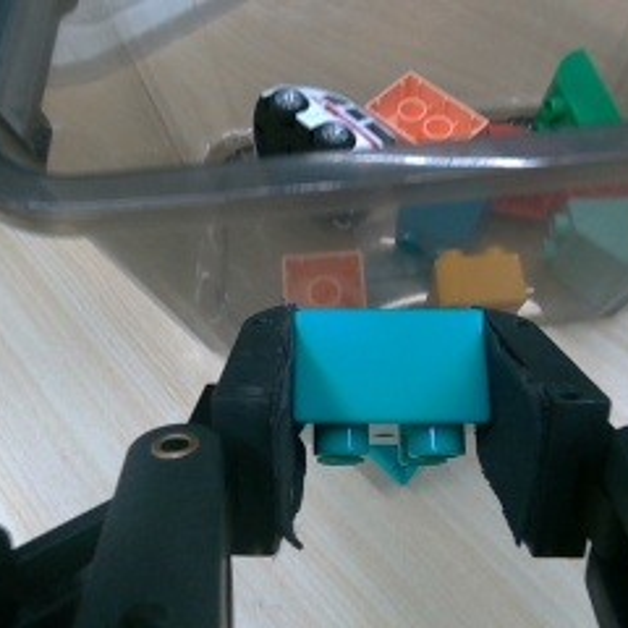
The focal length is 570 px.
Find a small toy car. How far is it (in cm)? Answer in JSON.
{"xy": [307, 121], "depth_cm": 23.3}
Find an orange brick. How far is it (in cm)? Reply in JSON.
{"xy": [323, 276], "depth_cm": 17.2}
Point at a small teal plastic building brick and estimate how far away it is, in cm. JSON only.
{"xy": [600, 249], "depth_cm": 17.4}
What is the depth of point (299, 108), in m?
0.24
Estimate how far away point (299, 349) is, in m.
0.09
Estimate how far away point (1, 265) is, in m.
0.27
